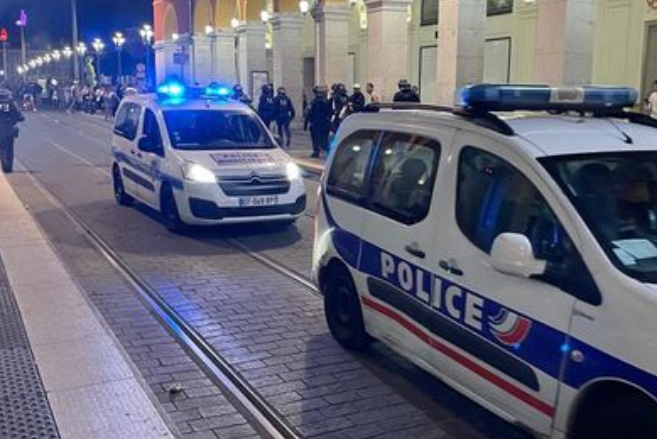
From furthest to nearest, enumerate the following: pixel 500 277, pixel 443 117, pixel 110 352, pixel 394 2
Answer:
pixel 394 2
pixel 110 352
pixel 443 117
pixel 500 277

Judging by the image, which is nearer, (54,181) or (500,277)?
(500,277)

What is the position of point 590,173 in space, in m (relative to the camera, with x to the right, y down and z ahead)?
(1.31, -0.23, 3.92)

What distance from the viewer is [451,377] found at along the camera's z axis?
14.5ft

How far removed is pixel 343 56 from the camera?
1054 inches

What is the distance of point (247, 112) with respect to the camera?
1131 centimetres

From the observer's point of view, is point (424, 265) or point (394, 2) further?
point (394, 2)

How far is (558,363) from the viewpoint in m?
3.51

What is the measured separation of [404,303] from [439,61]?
16142 mm

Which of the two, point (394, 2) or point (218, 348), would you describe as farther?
point (394, 2)

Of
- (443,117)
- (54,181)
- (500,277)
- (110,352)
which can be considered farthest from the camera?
(54,181)

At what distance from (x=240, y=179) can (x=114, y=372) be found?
4850 mm

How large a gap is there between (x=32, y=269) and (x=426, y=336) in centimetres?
511

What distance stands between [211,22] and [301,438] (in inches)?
1426

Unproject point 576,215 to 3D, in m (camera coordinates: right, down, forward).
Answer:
(1.14, -0.02, 3.61)

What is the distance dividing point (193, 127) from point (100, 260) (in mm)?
2718

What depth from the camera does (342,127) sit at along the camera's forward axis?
6.05 metres

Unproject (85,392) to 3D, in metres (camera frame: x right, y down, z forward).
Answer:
(-1.50, 1.07, 4.99)

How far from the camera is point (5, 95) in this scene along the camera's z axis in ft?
55.4

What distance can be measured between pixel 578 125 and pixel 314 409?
88.7 inches

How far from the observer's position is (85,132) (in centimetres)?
3153

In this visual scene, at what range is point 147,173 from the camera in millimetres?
11098

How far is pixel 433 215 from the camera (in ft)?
15.0
